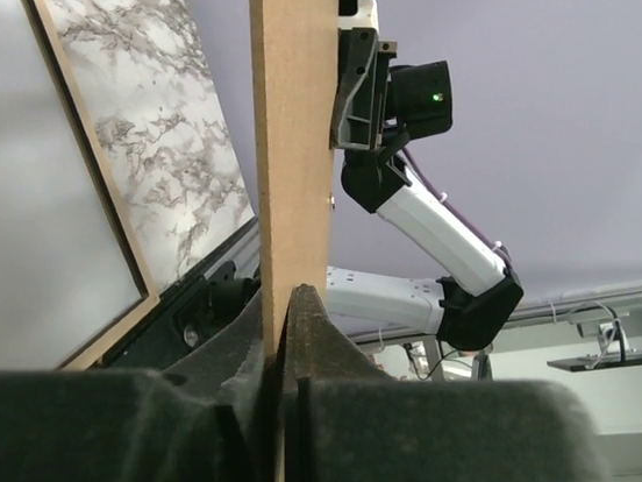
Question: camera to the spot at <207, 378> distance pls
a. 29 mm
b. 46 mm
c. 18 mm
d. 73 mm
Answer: d. 73 mm

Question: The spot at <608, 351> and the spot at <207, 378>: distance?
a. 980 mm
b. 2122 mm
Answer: a. 980 mm

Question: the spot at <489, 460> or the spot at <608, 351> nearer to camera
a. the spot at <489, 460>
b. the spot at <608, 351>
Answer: a. the spot at <489, 460>

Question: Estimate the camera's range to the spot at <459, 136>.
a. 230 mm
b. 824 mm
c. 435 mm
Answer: b. 824 mm

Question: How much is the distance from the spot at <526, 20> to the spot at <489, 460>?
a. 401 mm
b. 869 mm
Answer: b. 869 mm

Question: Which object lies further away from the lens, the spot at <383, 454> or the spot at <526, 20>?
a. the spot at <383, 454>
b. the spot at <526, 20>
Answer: b. the spot at <526, 20>

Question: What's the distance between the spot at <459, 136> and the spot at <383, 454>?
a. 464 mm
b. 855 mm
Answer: b. 855 mm

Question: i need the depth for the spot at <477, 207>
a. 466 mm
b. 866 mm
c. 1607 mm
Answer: b. 866 mm

